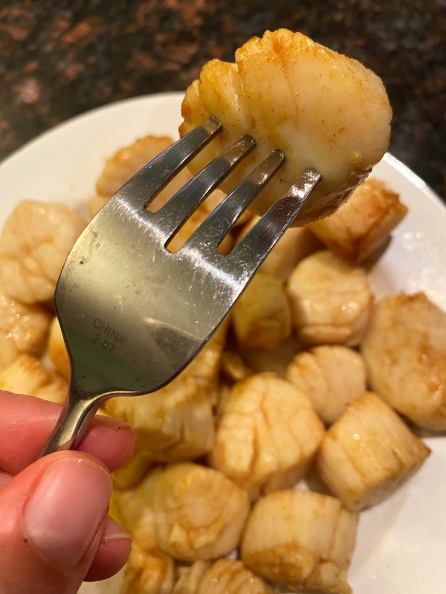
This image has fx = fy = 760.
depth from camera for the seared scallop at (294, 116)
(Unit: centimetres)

15.3 centimetres.

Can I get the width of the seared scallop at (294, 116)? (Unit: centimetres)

3.6 centimetres.

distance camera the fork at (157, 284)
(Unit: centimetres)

14.9 centimetres.

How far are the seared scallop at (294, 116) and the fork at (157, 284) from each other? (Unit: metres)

0.044 metres.

